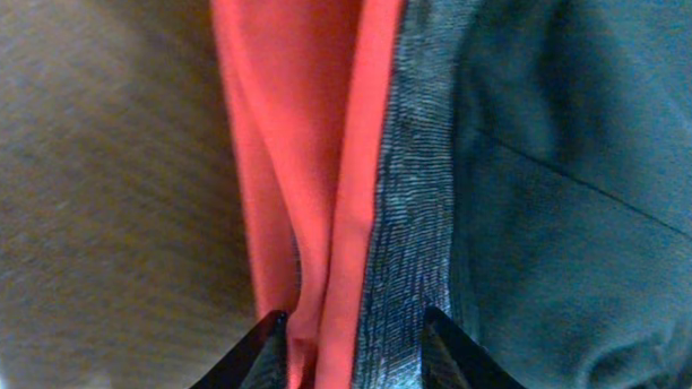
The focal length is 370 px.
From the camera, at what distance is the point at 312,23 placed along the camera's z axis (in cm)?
8.6

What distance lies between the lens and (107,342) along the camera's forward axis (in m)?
0.08

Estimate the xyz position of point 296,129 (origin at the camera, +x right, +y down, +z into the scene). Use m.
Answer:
(-0.012, -0.015, 0.087)

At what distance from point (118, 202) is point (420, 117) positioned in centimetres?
7.4

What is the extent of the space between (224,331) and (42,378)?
3.7cm

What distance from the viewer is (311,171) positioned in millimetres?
88

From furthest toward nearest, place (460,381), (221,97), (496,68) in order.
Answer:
(496,68)
(221,97)
(460,381)

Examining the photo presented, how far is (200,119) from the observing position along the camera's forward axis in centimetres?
8.1

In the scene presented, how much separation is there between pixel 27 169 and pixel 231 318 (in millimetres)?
54

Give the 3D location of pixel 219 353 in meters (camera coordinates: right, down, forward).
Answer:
(-0.033, 0.042, 0.095)

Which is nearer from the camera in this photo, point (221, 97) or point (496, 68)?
point (221, 97)

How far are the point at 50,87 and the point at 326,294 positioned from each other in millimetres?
69

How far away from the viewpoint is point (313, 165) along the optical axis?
3.49 inches

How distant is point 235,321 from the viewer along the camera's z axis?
0.10 metres

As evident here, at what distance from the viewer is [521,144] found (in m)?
0.11

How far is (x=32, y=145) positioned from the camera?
2.57 inches

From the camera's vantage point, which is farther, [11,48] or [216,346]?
[216,346]

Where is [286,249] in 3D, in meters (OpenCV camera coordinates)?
(-0.015, 0.014, 0.092)

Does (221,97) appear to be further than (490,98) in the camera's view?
No

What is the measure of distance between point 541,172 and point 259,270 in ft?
0.29

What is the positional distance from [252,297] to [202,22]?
0.07 metres

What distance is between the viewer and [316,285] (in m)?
0.09

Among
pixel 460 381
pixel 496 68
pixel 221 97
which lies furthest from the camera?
pixel 496 68
